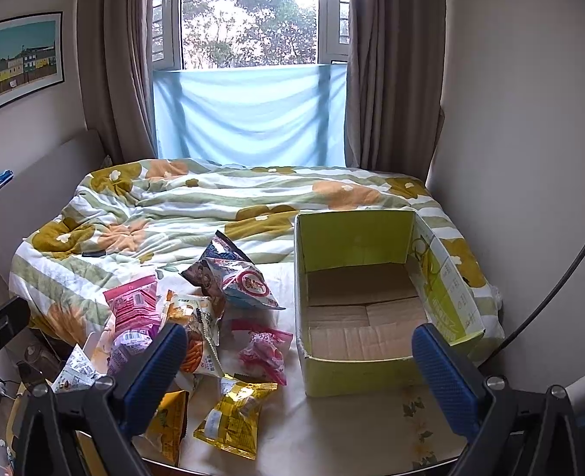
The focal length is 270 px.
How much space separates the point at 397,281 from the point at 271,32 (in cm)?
155.6

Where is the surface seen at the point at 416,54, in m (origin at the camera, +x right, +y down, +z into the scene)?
(0.671, -1.021, 1.081)

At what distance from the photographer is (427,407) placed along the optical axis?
0.997 ft

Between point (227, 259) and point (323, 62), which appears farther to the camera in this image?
point (323, 62)

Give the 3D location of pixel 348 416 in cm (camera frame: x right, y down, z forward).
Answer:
(7.9, 25.4, 31.1)

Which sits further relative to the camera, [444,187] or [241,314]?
[444,187]

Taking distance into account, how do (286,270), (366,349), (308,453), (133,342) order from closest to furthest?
(308,453)
(133,342)
(366,349)
(286,270)

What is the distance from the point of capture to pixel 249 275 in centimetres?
41.8

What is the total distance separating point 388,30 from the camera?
3.349 ft

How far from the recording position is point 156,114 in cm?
148.5

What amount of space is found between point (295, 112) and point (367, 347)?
1.491 meters

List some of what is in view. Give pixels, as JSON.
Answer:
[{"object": "window", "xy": [250, 11]}]

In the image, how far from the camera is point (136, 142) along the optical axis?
4.568 feet

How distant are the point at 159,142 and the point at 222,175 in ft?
2.401

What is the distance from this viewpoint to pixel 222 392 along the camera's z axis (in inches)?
12.15

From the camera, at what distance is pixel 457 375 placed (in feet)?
0.215

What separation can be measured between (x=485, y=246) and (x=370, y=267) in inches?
30.08

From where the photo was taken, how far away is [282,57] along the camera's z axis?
133.9 cm
